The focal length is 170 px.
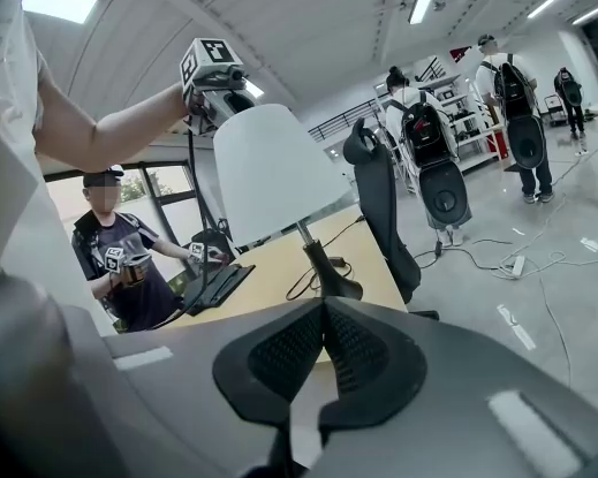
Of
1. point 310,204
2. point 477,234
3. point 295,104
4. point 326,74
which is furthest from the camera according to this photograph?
point 295,104

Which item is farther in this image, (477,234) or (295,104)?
(295,104)

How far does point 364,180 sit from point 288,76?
284.3 cm

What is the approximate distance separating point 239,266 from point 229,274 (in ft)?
0.42

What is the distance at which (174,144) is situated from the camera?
7.932ft

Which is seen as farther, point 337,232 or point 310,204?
point 337,232

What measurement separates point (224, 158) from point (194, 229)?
10.447 feet

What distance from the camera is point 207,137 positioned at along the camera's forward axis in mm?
3176

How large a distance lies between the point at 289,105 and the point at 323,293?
3.94 m

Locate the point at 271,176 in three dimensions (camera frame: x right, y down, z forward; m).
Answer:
(-0.034, -0.073, 0.199)

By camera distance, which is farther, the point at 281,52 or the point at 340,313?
the point at 281,52

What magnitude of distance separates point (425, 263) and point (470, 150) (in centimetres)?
346.3

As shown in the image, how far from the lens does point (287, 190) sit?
197 millimetres

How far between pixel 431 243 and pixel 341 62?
11.096 feet

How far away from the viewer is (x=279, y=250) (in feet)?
3.09

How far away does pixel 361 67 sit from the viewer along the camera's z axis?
7.795ft

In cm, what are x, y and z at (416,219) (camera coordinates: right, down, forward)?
(156.3, -22.5, 200.5)

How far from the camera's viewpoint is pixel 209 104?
20.9 cm

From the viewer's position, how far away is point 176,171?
112.13 inches

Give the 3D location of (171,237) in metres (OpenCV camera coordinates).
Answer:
(-1.963, 0.037, 2.447)

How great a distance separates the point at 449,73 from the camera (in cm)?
171.1

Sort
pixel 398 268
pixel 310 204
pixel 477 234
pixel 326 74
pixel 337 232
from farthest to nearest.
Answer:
pixel 326 74, pixel 477 234, pixel 337 232, pixel 398 268, pixel 310 204

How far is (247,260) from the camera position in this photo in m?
1.09
